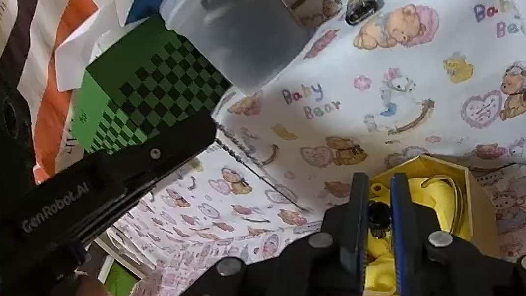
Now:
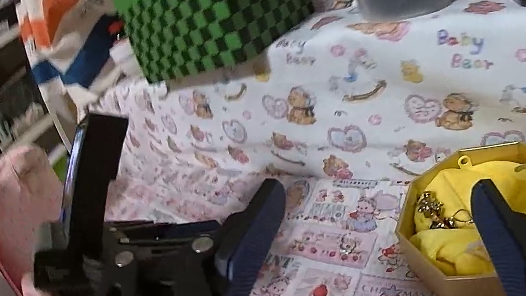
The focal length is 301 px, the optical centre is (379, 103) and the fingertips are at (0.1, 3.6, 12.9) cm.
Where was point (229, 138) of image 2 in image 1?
[209, 217]
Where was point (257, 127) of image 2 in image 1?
[219, 204]
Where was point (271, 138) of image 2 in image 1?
[233, 209]
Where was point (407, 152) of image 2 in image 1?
[332, 192]
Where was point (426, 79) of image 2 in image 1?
[298, 135]
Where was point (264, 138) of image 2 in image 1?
[229, 211]
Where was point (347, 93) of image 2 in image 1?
[258, 161]
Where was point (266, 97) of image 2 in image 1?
[210, 181]
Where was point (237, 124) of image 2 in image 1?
[207, 206]
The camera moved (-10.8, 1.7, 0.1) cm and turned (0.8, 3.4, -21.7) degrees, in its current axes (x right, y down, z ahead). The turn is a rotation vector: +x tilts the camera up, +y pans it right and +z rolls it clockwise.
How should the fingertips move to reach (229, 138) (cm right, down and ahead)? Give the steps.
Match in image 1: (209, 217)
Lens distortion: too large to triangulate
Estimated depth ≈ 30.6 cm
Right of the camera ≈ -16.7 cm
Down from the camera ≈ 3.9 cm
From the fingertips = (right, down, depth) - fingertips = (-16.7, 3.9, 30.6) - (0.1, 3.6, 12.9) = (-16.8, 0.3, 17.7) cm
Between the fingers? no
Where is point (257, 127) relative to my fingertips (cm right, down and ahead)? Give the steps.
Match in image 1: (219, 204)
Lens distortion: too large to triangulate
Estimated depth ≈ 28.2 cm
Right of the camera ≈ -12.1 cm
Down from the camera ≈ 2.4 cm
From the fingertips = (right, down, depth) - fingertips = (-12.1, 2.4, 28.2) - (0.1, 3.6, 12.9) = (-12.2, -1.2, 15.3) cm
Between the fingers? no
